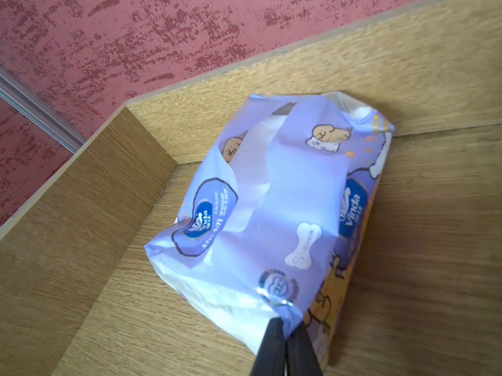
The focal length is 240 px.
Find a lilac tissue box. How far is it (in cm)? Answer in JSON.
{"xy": [279, 214], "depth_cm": 11.1}
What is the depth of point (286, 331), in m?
0.082
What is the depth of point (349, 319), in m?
0.125
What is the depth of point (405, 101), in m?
0.161
